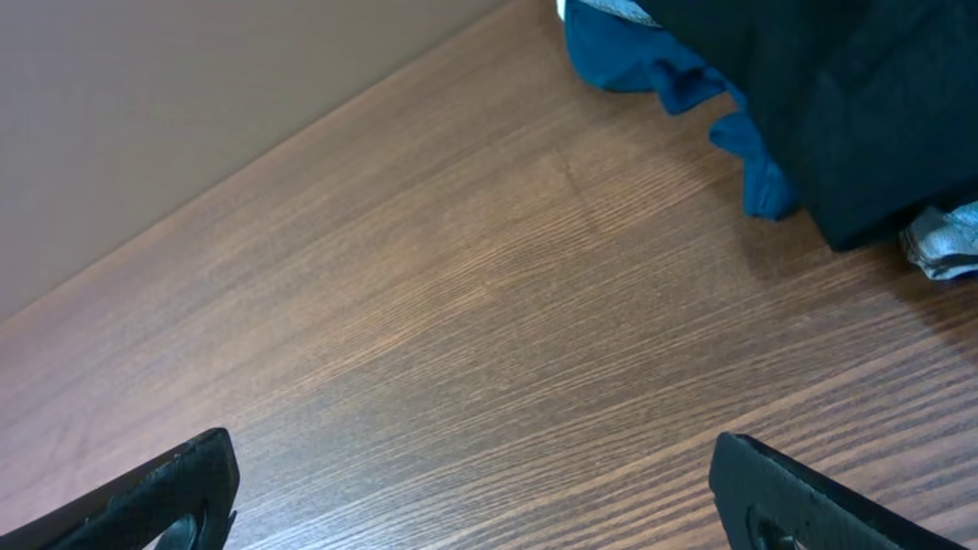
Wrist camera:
If the black garment at (853, 69) were nudged away from the picture's centre line, which way would it travel, right or left?
A) right
B) left
Answer: A
Of the two upright gridlines in a rule-of-thirds overlay, which one, left or right, is more distant from the black garment at (853, 69)?
A) right
B) left
Answer: B
